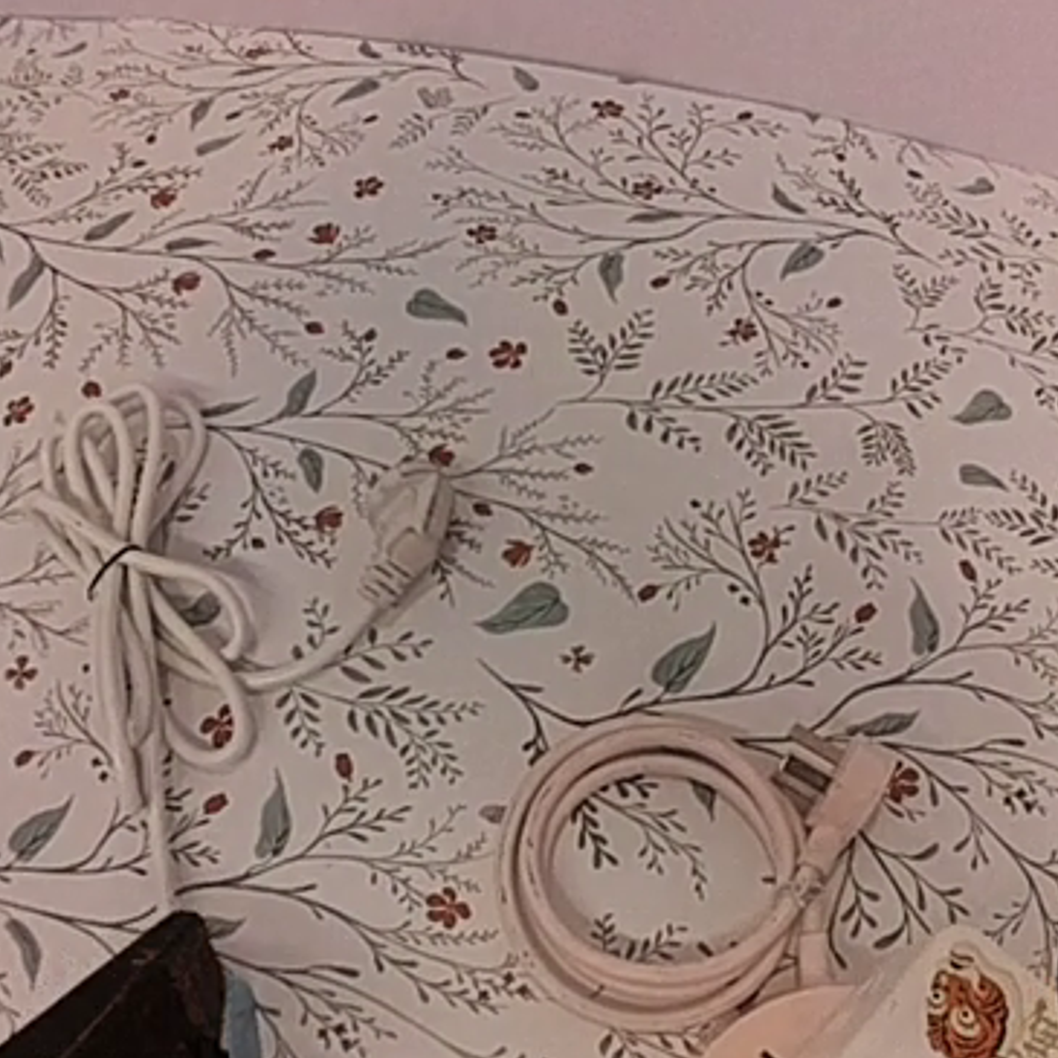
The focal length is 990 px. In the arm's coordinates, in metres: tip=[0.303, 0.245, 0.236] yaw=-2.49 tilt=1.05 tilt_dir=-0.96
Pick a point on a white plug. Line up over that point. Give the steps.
White plug: at (410, 523)
Where the gripper would land: (603, 1044)
Error right in the image ≈ -0.070 m
Error up in the image ≈ 0.178 m
Image right, in the arm's axes = (cos(yaw), sin(yaw)) = (cos(-2.49), sin(-2.49)) = (-0.795, -0.606)
Image up, in the arm's axes = (-sin(yaw), cos(yaw)) = (0.606, -0.795)
Move = error right × image right + error up × image up = -0.070 × (-0.795, -0.606) + 0.178 × (0.606, -0.795) = (0.164, -0.099) m
Goal = tip + move = (0.303, 0.245) + (0.164, -0.099) = (0.467, 0.146) m
Distance to move = √(0.164² + (-0.099)²) = 0.192 m
Lined up already (within 0.02 m)? 0.192 ≥ 0.02, so no
